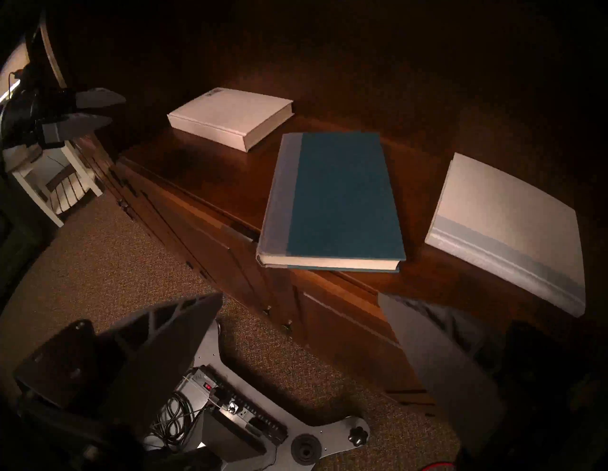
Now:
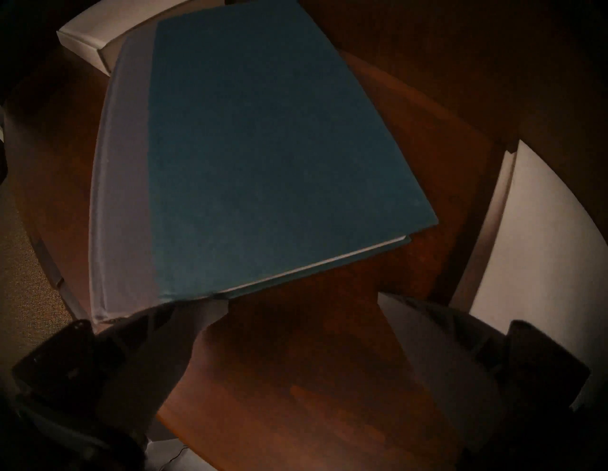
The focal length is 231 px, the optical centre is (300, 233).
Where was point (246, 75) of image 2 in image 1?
[331, 149]
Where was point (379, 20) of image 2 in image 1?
[376, 115]
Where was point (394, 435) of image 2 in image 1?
[424, 266]
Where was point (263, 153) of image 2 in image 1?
[348, 173]
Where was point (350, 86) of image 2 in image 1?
[371, 148]
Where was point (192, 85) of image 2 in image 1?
[312, 154]
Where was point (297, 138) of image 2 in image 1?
[358, 167]
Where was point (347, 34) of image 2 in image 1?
[361, 123]
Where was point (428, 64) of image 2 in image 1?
[402, 130]
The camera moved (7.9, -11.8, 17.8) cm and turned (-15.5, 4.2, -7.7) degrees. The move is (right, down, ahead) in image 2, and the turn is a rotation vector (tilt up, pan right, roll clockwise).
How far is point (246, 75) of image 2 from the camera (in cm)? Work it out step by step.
In image 1: (331, 149)
Lens distortion: too large to triangulate
Depth ≈ 12.5 cm
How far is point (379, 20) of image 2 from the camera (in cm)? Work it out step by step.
In image 1: (376, 115)
Lens distortion: too large to triangulate
Depth ≈ 15.5 cm
